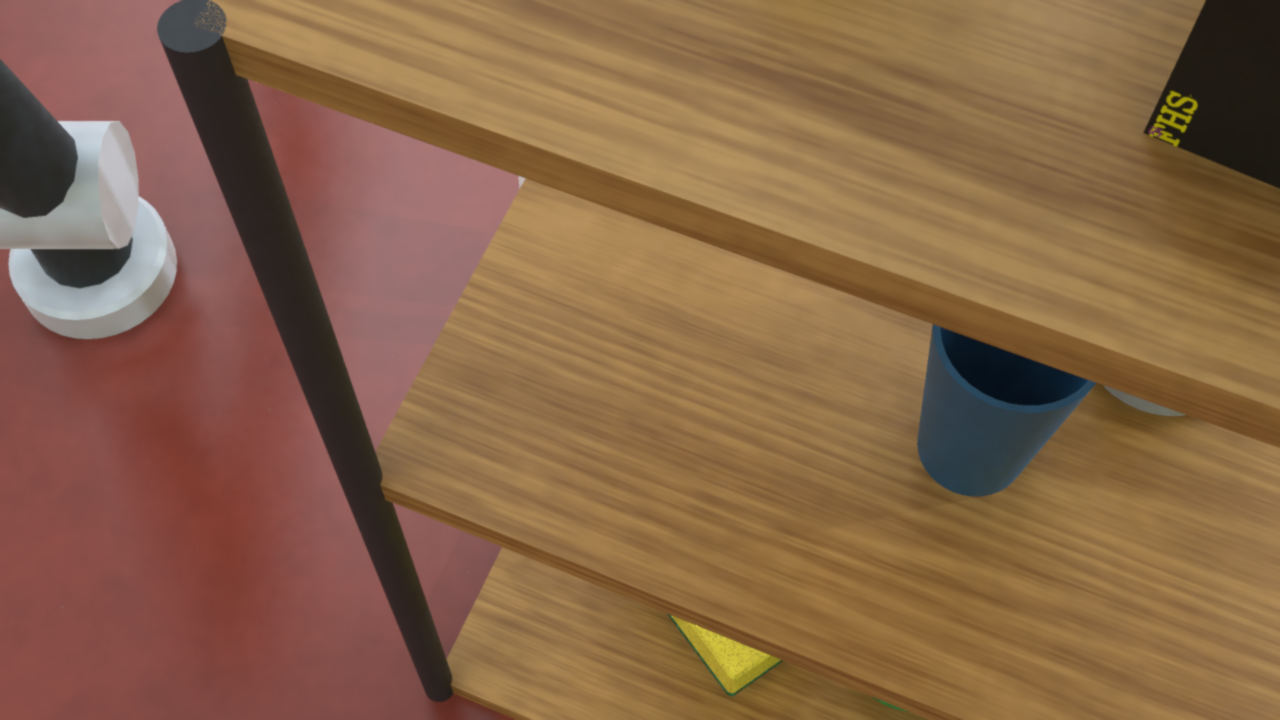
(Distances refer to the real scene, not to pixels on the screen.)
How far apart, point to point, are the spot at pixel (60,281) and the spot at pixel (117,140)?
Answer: 11.8 centimeters
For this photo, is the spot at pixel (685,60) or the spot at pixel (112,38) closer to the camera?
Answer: the spot at pixel (685,60)
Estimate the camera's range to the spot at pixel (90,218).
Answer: 100.7 centimeters
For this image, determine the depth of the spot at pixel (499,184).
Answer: 117.8 centimeters
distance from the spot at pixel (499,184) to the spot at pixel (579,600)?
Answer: 33.4 centimeters
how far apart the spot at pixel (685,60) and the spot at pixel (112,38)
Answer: 92.4 centimeters
